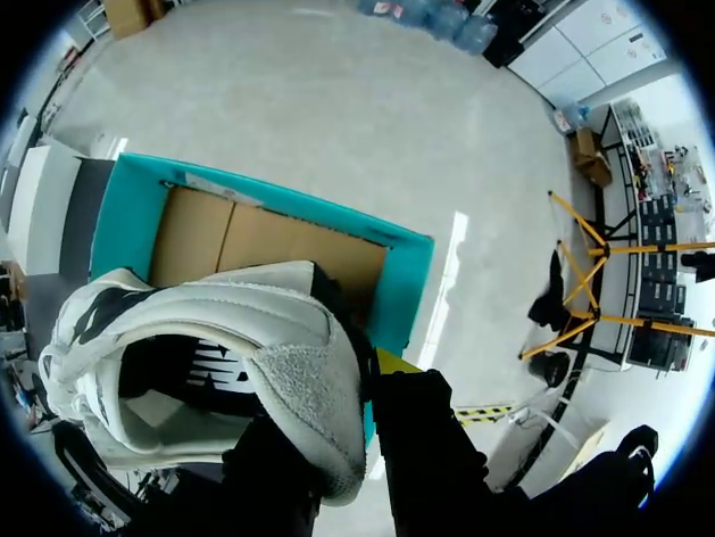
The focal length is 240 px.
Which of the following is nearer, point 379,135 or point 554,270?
point 379,135

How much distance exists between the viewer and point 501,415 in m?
1.38

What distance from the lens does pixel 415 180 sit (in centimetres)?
119.2

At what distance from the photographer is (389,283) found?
320 millimetres

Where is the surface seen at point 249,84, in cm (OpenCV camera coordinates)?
(-64.5, -108.7, 101.4)

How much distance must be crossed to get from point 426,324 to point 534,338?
100.3 centimetres

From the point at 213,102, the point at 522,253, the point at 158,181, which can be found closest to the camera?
the point at 158,181

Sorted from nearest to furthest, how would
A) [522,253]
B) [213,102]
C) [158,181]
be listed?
[158,181] → [213,102] → [522,253]

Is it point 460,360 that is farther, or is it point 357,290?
point 460,360

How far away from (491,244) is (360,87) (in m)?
1.22

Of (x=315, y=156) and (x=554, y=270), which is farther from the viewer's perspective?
(x=554, y=270)

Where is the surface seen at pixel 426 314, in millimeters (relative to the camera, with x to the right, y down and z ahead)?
(367, 245, 1227)

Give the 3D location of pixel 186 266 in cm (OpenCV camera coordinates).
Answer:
(-27.6, -0.1, 31.9)

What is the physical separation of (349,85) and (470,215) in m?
1.04

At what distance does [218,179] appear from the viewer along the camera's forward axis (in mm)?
207

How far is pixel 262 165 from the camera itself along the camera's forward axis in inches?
41.66

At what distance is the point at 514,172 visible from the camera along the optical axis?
1321 mm

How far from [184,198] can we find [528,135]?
218.5 centimetres

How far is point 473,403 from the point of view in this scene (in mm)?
1316

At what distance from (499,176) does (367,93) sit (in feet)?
3.21

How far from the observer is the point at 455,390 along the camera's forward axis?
1.28 m

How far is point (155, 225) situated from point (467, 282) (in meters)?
1.38

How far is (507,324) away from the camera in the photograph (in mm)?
1332
